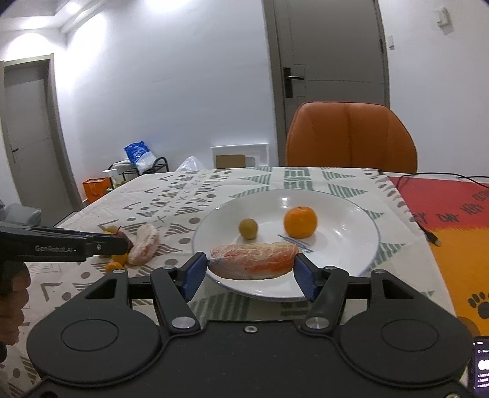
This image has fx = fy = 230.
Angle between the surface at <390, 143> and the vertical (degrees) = 19
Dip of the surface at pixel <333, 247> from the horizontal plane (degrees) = 11
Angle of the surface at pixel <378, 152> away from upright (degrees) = 16
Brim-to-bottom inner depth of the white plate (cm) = 3.4
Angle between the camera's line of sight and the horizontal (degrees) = 26
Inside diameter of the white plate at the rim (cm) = 19.3
